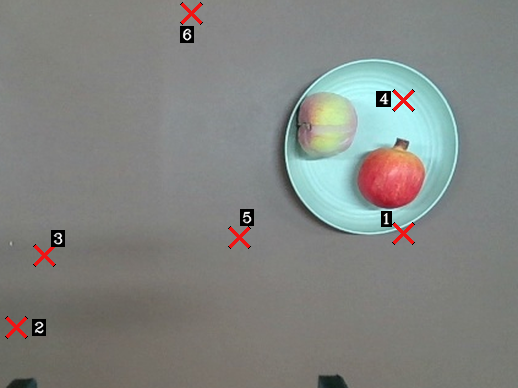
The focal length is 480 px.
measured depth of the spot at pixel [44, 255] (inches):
24.5
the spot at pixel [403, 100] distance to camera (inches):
25.9
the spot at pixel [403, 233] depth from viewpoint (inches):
26.3
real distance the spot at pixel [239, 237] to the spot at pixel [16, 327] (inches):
13.2
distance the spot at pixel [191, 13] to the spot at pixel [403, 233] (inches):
16.1
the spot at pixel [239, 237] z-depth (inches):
25.4
